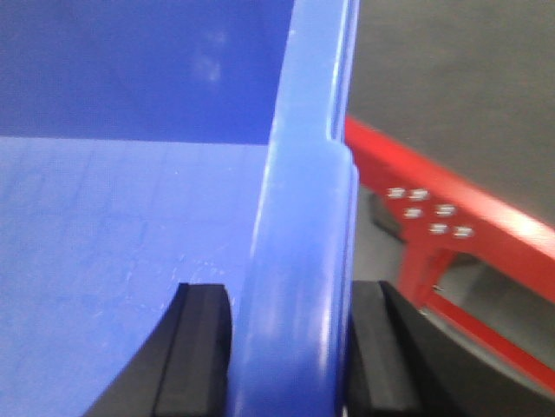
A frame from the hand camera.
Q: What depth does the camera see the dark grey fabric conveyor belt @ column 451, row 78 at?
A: 60.9 cm.
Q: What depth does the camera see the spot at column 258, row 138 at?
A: 29.6 cm.
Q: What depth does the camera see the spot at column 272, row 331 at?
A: 8.8 cm.
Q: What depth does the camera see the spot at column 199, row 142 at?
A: 30.9 cm.
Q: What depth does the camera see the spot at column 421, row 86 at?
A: 60.9 cm.
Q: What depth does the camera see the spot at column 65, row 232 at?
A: 29.9 cm.
